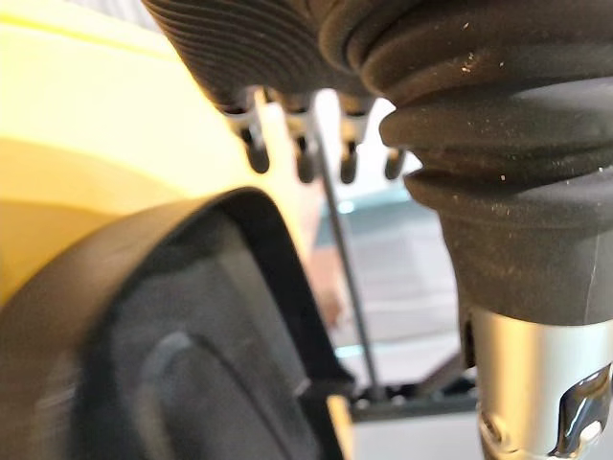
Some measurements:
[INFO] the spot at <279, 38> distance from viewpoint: 71 millimetres
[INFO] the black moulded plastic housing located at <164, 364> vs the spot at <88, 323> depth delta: 52 millimetres
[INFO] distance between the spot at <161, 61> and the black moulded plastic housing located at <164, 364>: 162 millimetres
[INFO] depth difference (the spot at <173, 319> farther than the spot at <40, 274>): 46 millimetres
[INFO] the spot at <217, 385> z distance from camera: 156 millimetres
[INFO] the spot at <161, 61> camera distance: 166 millimetres
